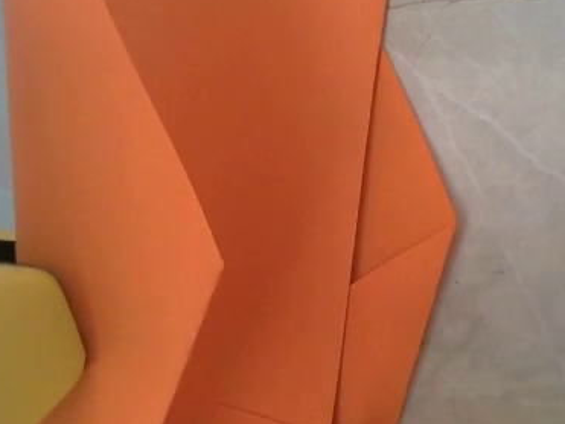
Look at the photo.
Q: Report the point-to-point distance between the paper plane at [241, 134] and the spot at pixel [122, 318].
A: 2.8 cm
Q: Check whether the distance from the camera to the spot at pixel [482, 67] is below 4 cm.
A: No
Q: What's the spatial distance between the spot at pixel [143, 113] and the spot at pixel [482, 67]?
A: 4.5 cm
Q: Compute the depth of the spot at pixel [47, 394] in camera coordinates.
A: 7.3 cm
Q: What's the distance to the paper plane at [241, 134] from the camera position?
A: 8.0 cm
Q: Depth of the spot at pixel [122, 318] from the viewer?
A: 8.0 cm
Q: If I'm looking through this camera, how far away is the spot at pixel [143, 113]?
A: 7.7 cm
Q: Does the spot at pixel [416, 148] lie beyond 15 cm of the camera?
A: No
